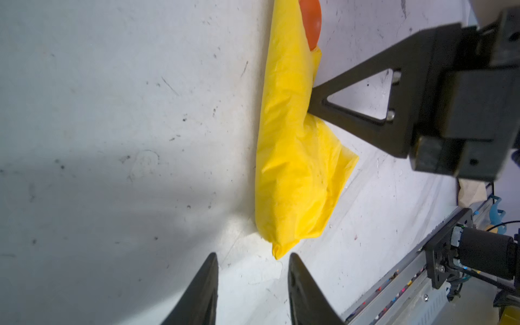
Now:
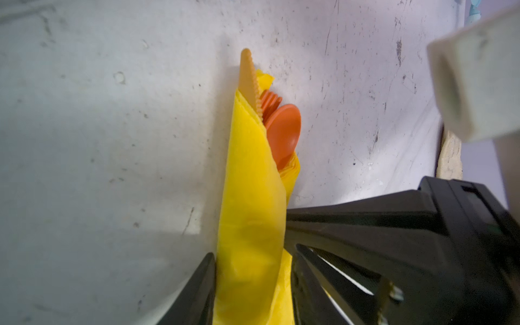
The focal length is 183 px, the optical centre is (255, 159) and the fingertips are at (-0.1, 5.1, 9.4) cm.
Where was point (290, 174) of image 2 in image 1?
[315, 54]
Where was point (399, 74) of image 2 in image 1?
[405, 25]
